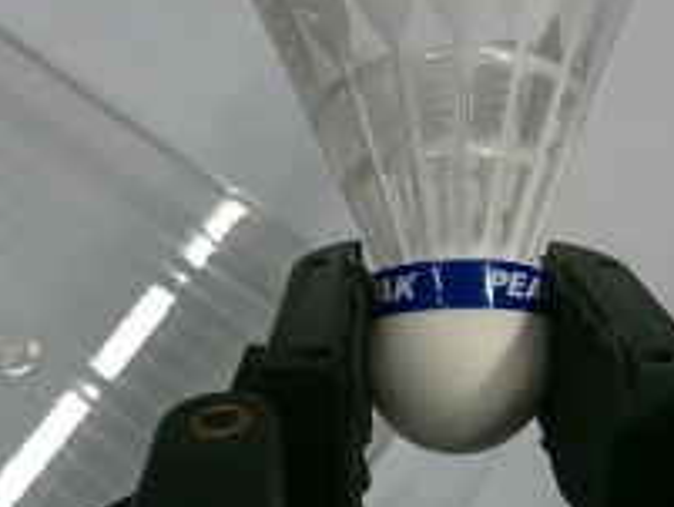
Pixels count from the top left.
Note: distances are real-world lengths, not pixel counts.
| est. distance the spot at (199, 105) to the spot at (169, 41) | 3.3 cm |
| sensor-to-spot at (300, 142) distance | 29.6 cm |
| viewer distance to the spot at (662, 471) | 7.2 cm |
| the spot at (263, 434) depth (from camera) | 6.9 cm |
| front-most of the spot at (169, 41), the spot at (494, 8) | the spot at (494, 8) |
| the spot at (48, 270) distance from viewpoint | 28.0 cm |
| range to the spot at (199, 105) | 30.2 cm |
